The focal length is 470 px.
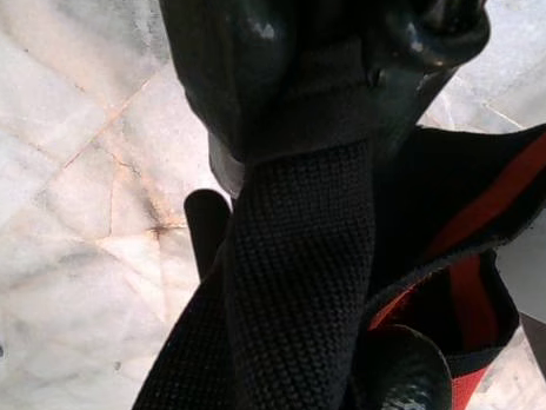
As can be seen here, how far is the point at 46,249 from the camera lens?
989mm

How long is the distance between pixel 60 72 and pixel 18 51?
0.223ft

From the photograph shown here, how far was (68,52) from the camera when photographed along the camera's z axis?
77.5 cm

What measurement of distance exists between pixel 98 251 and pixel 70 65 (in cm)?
39.9

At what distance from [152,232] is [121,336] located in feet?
1.115

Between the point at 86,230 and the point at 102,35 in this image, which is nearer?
the point at 102,35

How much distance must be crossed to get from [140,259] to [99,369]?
1.336 feet

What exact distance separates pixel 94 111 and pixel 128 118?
59 mm

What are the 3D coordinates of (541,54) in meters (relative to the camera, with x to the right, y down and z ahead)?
(0.488, -0.272, 0.861)

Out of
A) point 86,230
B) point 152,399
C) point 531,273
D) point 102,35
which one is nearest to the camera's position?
point 152,399

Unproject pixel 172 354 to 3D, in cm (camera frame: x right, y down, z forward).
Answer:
(-1.5, 2.3, 7.1)

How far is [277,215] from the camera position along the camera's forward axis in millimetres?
63

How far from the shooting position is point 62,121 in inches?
32.95

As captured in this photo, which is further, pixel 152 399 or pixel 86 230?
pixel 86 230

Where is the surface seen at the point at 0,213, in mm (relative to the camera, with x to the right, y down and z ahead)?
(-540, 18, 926)

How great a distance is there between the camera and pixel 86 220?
95.7cm

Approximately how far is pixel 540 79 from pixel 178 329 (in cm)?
99.7

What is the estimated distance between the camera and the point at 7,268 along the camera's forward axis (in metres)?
1.002

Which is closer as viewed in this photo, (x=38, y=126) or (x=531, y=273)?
(x=531, y=273)

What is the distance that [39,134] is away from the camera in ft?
2.773

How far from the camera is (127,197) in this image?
94.6 centimetres

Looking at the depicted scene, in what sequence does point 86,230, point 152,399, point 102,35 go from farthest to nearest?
point 86,230 > point 102,35 > point 152,399

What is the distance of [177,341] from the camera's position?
0.072m
